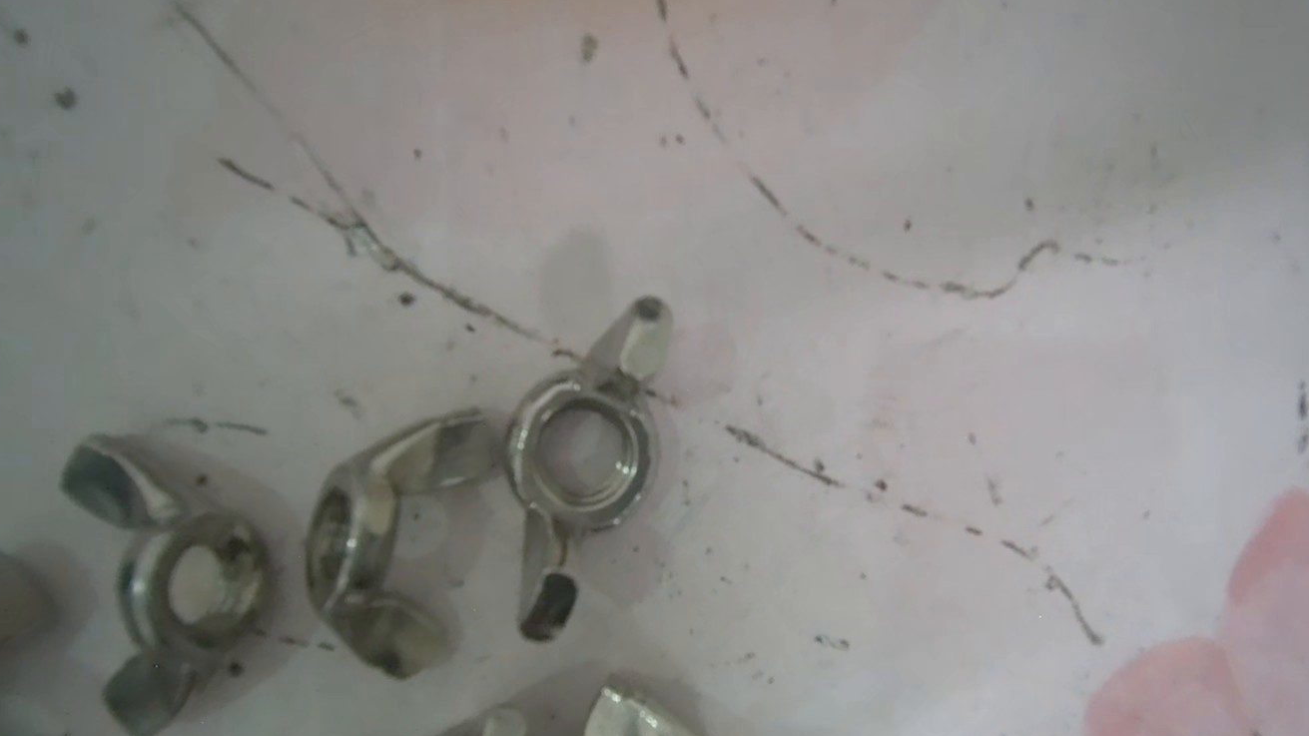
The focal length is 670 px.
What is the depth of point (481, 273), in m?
0.090
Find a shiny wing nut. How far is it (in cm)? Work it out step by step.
Pixel: (439, 454)
Endpoints: (360, 657), (422, 422)
Apparent size = √((422 - 360)² + (657 - 422)²) = 243 px
Actual size ≈ 2.9 cm
Depth = focal length · actual size / apparent size = 670 · 2.9 / 243 = 8.0 cm
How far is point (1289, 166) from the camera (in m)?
0.122
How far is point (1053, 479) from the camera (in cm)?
11.6
